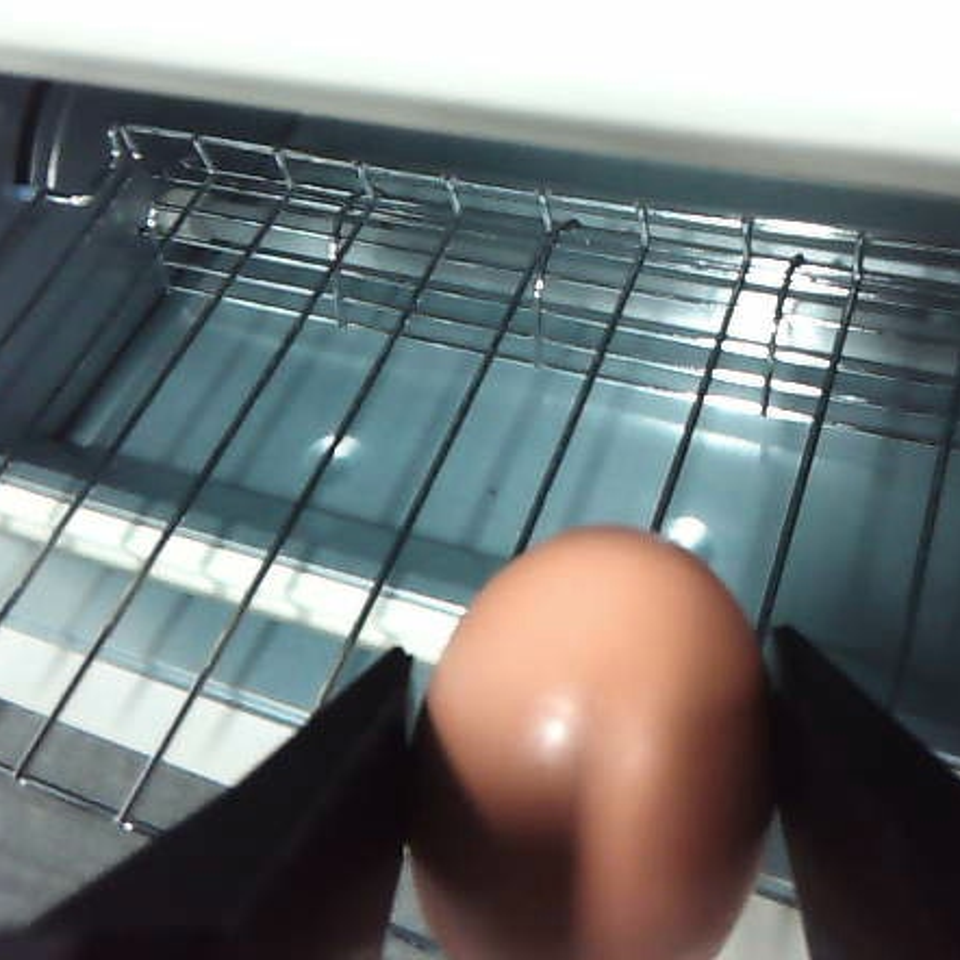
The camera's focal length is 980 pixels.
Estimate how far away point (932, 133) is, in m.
0.065
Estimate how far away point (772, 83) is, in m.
0.066
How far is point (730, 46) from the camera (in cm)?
6.5
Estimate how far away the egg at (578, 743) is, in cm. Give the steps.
Actual size ~ 3.8 cm
Edge pixels: (415, 743), (765, 743)
Apparent size = 765 - 415 = 350 px
Distance = focal length * actual size / apparent size = 980 * 3.8 / 350 = 10.6 cm
